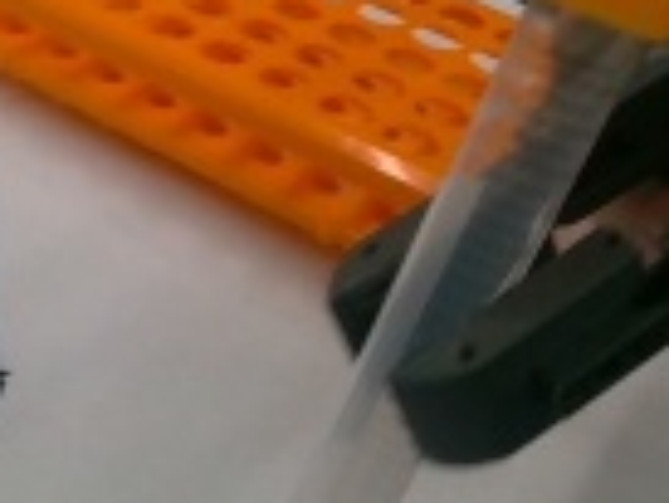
The depth of point (256, 217) is 0.35 m.
In the real scene, the orange rack @ (231, 26) and point (520, 148) are separated by 0.22 m, point to point.
Point (119, 271) sits 0.32 m from the camera.
The image puts the orange rack @ (231, 26) at a depth of 0.35 m.
Relative to the camera, point (383, 466) sits at a depth of 0.17 m.
Seen from the camera, point (305, 12) lies at a depth of 0.38 m.
Depth comparison of point (51, 446) and point (222, 266): the farther is point (222, 266).
